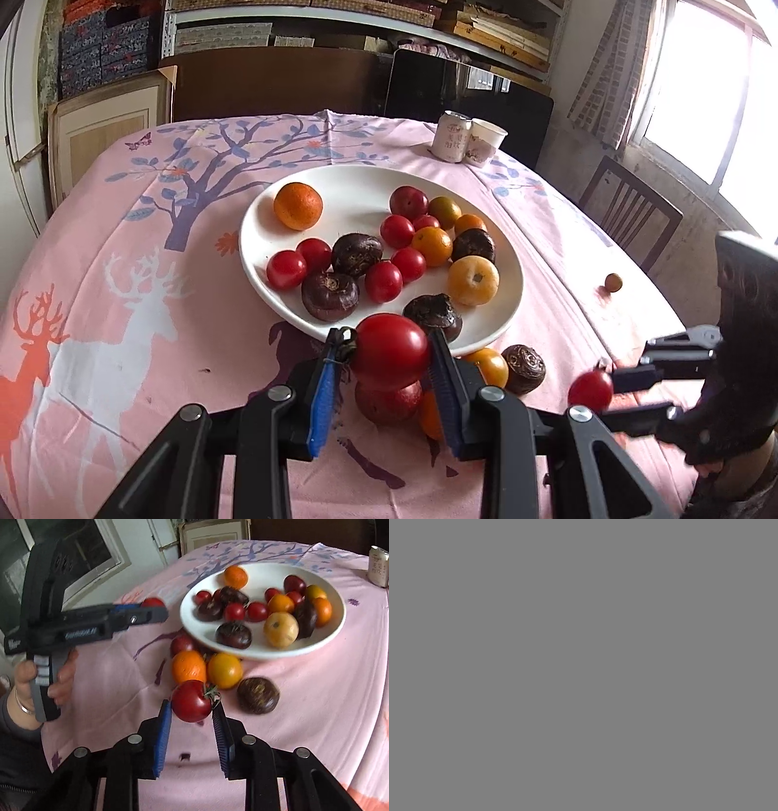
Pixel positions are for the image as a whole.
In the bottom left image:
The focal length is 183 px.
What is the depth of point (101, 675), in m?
0.280
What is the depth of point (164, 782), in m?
0.142
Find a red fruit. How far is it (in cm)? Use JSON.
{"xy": [182, 643], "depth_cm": 22.3}
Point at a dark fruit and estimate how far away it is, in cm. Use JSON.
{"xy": [257, 694], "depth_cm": 16.0}
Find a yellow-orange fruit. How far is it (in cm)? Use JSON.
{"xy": [225, 671], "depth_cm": 18.1}
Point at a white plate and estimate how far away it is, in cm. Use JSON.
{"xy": [336, 622], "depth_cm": 17.1}
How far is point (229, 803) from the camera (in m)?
0.113
